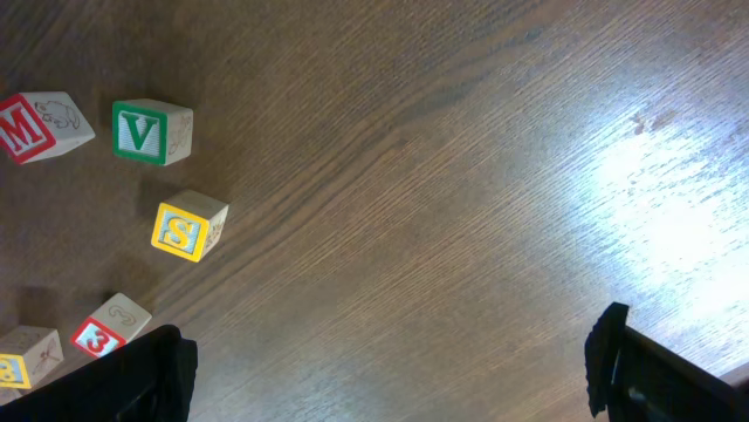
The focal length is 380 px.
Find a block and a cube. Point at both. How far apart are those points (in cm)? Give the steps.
Block: pixel (45, 128), depth ≈ 20.7 cm
Cube: pixel (191, 217), depth ≈ 22.2 cm
Difference across the image ≈ 8.9 cm
Depth difference = 22.2 - 20.7 = 1.5 cm
Distance = √(difference across the image² + depth difference²) = √(8.9² + 1.5²) = 9.0 cm
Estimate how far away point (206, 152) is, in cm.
24.0
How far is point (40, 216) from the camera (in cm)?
25.9
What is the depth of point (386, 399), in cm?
30.4
